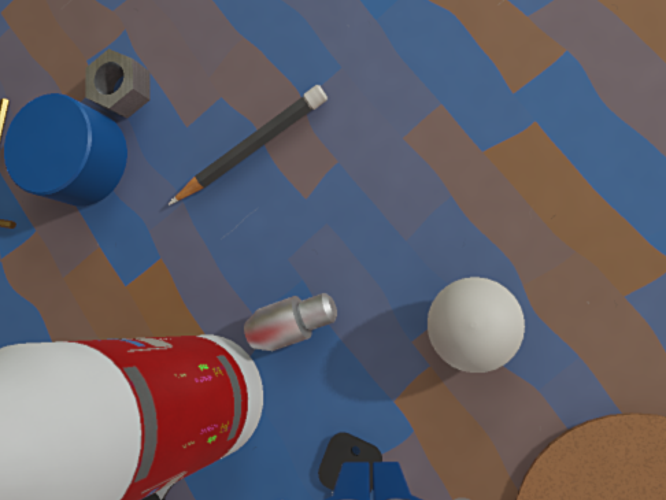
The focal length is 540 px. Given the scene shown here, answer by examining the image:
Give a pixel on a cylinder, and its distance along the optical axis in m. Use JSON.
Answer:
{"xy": [65, 151], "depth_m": 0.248}

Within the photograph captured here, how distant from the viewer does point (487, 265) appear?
0.215m

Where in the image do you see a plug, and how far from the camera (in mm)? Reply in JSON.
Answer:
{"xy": [288, 321], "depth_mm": 216}

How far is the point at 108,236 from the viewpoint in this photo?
26.7 centimetres

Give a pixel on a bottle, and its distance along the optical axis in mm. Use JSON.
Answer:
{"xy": [76, 433], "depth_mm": 136}

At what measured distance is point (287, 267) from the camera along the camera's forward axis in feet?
0.784

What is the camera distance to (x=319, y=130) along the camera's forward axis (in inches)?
9.57

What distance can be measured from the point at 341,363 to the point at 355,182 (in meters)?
0.078

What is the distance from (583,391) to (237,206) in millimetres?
164

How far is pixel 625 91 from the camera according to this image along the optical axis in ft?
0.684

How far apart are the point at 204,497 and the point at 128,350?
100 millimetres

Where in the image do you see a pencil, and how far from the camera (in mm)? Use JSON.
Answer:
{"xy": [254, 141], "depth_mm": 243}

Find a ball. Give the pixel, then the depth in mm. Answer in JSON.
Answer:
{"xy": [476, 325], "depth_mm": 180}

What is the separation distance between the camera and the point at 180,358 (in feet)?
0.626

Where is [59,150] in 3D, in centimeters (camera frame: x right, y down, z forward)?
(-12.2, -4.4, 24.9)

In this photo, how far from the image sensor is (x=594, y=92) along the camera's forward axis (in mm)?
212

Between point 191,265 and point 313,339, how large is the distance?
0.223ft

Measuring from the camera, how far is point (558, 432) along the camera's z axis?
0.199m

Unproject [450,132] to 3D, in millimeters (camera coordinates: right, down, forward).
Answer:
(49, -49, 226)

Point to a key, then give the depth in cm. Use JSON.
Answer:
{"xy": [344, 454], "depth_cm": 21.8}
